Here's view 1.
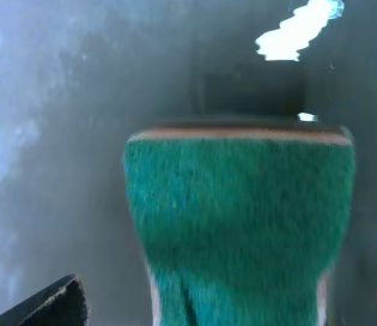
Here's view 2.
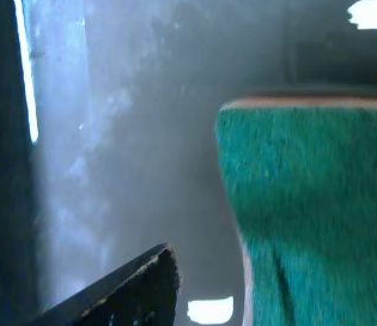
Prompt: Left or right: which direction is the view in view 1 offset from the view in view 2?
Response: right

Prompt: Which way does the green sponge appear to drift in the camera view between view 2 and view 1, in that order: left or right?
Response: left

